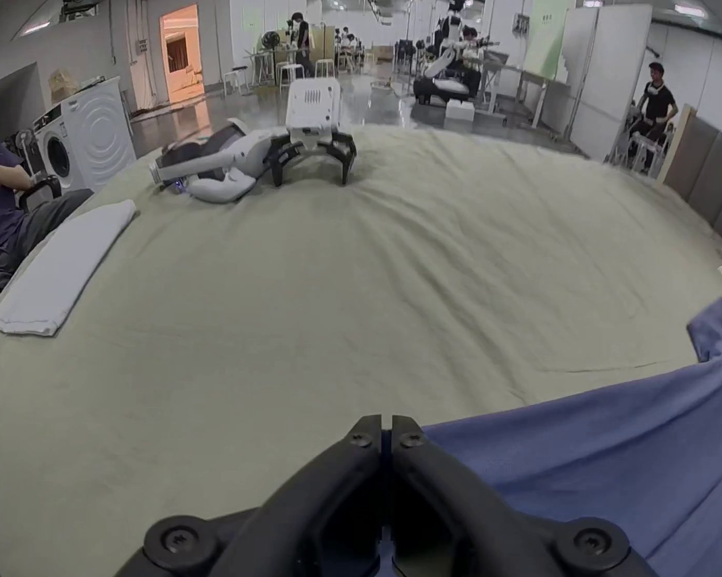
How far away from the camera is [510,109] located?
3534 mm

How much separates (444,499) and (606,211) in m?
0.704

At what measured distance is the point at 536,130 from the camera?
2841mm

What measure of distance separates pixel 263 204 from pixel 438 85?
3558 millimetres

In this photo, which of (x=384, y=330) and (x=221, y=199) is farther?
(x=221, y=199)

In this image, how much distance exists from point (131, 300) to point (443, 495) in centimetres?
39.7

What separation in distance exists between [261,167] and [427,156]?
1.163 ft

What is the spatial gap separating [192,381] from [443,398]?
8.83 inches

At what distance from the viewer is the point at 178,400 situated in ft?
0.725

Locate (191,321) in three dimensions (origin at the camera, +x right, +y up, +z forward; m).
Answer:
(-0.182, -0.034, 0.284)

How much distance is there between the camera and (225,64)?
14.777 ft

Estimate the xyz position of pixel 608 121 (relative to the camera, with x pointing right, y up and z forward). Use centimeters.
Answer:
(223.4, 157.4, 176.7)

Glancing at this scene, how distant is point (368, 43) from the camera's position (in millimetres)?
4585

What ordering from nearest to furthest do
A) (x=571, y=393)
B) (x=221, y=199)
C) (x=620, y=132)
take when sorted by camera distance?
(x=571, y=393) < (x=221, y=199) < (x=620, y=132)

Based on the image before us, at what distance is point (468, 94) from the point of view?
298.8 centimetres

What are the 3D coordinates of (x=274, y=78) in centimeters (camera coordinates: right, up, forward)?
(-169.8, 389.3, 446.3)

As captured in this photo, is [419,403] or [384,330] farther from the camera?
[384,330]

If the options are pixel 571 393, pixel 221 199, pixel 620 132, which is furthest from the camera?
pixel 620 132

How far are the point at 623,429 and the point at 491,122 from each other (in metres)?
3.694

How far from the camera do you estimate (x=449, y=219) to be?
41.8 cm

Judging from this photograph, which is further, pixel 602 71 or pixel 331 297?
pixel 602 71

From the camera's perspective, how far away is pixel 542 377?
23.6 centimetres

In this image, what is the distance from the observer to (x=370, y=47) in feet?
15.219
